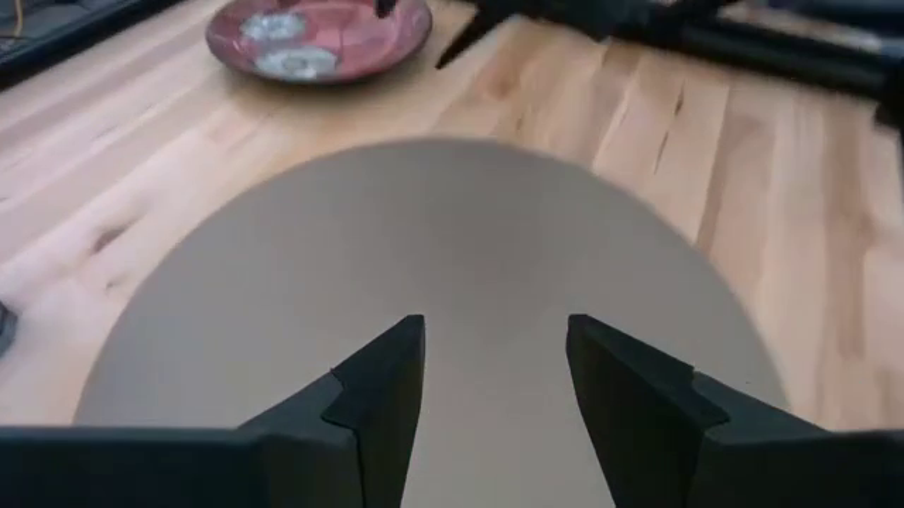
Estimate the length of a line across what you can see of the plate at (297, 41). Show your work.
Actual span ≈ 20.0 cm
Opposite edges: (208, 41), (424, 41)
Span in the image = 424 − 208 = 216 px
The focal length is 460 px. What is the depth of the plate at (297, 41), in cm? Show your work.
Depth = focal length × actual span / span in the image = 460 × 20.0 / 216 = 42.6 cm
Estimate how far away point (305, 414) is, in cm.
6.1
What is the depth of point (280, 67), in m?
0.424
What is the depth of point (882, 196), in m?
0.352
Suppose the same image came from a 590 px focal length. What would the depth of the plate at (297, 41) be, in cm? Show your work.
Depth = focal length × actual span / span in the image = 590 × 20.0 / 216 = 54.6 cm
